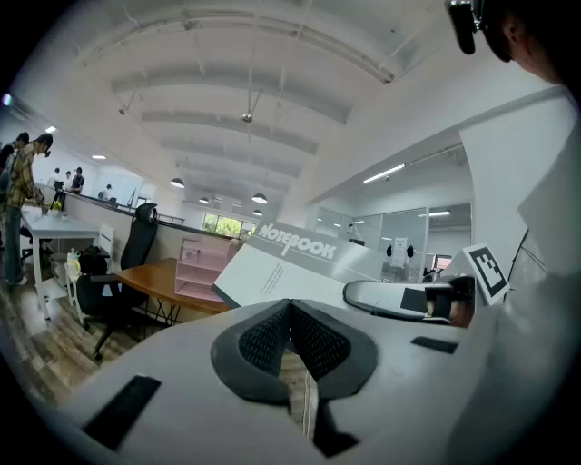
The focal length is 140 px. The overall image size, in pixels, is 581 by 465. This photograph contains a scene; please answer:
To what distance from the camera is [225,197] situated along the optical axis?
19.792 feet

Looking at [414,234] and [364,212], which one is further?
[364,212]

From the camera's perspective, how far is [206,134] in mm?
3052

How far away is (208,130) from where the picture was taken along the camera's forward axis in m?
2.886

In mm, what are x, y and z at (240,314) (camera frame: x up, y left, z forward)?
(-53, 33, 77)

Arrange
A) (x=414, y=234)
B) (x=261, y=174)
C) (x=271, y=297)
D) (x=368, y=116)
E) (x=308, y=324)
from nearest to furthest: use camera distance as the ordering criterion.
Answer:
(x=308, y=324), (x=271, y=297), (x=368, y=116), (x=414, y=234), (x=261, y=174)

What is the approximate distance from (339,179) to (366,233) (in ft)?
7.648

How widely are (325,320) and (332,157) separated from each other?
9.812ft

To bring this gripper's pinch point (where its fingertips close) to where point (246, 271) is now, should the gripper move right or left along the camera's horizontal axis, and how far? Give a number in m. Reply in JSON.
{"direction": "left", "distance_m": 0.073}

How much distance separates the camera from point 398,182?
8.542ft

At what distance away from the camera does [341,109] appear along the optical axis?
1995mm

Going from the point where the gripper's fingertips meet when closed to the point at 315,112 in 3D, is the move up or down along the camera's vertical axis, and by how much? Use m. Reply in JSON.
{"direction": "up", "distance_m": 2.346}

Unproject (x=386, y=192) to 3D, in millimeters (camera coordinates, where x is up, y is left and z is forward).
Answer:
(1049, -2457, 3067)

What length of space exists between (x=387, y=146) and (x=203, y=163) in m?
5.463

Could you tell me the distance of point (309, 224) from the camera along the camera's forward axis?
4008 millimetres

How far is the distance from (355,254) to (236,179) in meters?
5.942

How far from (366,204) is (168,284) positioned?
452.8cm

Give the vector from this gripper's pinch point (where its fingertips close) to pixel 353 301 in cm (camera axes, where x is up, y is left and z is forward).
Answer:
(-1.4, -5.2, 0.8)

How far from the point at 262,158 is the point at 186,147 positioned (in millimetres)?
2621

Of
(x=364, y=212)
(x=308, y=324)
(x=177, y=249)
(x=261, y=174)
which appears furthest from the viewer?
(x=261, y=174)

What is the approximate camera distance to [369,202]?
3736 mm

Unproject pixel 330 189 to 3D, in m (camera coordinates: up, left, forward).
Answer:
(0.801, -0.732, 2.425)

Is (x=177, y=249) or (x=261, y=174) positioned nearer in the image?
(x=177, y=249)

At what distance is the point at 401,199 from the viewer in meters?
2.734

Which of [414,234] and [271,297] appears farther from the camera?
[414,234]

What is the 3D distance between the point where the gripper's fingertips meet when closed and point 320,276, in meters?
0.053

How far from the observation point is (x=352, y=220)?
4.446 m
